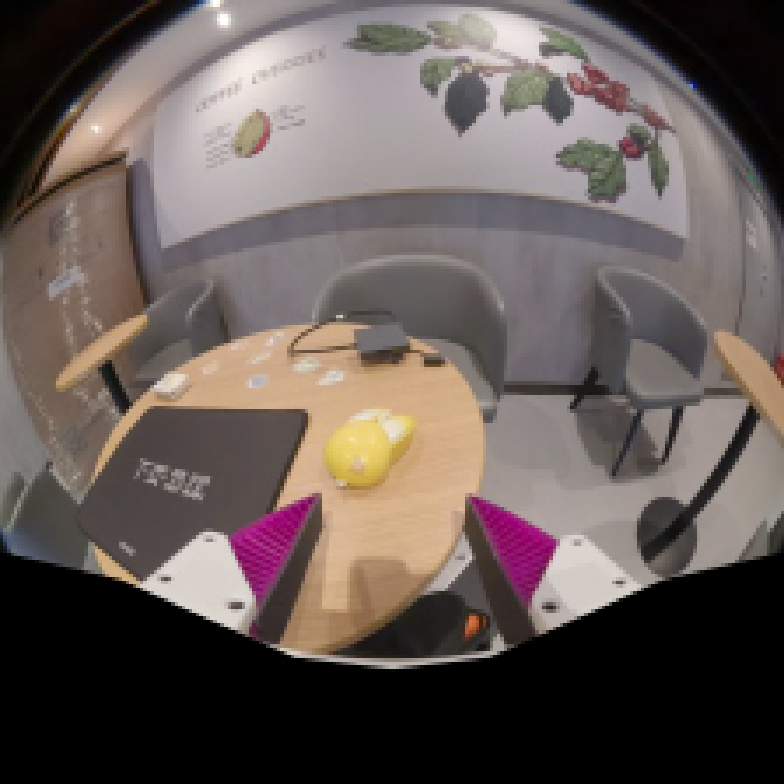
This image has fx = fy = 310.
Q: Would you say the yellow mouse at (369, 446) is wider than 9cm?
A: No
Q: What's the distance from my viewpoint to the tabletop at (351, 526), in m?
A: 0.242m
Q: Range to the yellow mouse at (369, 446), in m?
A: 0.274m
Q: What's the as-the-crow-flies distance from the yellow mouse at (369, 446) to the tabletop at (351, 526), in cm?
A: 7.4cm
